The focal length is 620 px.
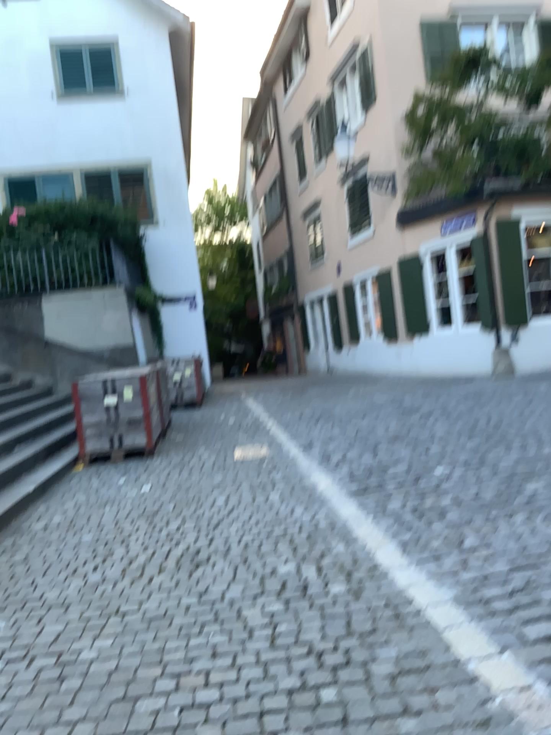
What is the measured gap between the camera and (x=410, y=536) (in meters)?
3.57

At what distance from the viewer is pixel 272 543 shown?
378cm

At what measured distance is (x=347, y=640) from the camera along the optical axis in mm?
2525

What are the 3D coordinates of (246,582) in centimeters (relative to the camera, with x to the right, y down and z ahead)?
(-14, 116, 321)

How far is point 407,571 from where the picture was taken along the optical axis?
3117 millimetres

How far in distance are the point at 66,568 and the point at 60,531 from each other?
0.81 m

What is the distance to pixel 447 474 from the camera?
4.68 m

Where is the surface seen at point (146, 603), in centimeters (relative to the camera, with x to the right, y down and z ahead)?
(-63, 121, 307)

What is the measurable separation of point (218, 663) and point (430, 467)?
288 cm

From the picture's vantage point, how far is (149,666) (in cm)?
247

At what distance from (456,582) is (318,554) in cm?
85

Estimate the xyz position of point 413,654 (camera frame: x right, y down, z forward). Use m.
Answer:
(0.53, 1.13, 2.37)

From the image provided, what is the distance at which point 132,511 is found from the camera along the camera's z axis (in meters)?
4.70

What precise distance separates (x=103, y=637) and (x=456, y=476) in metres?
2.81

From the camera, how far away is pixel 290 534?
3.90 metres

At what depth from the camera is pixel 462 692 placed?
6.91 feet
